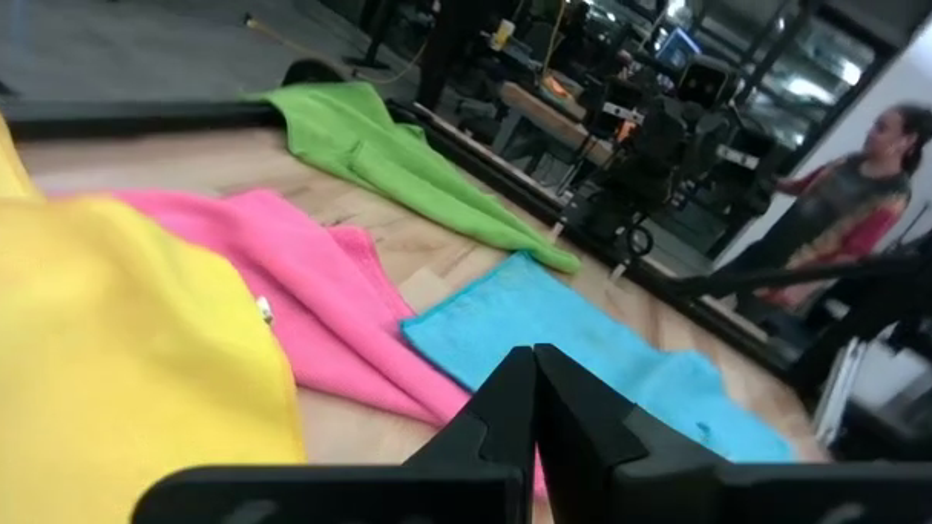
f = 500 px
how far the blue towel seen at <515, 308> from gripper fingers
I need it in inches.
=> 14.4 in.
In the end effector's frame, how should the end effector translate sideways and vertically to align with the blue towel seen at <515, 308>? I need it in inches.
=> Right by 0.7 in, down by 5.1 in.
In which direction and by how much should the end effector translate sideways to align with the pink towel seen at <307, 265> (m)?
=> Left by 0.126 m.
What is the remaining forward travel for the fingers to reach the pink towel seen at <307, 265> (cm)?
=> 21.1 cm.
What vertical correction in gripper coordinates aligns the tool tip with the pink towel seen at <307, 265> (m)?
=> Down by 0.045 m.
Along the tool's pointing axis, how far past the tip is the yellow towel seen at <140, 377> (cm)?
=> 8.8 cm.
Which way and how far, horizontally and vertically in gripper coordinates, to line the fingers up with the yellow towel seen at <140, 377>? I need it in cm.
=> Left by 15.9 cm, down by 5.6 cm.
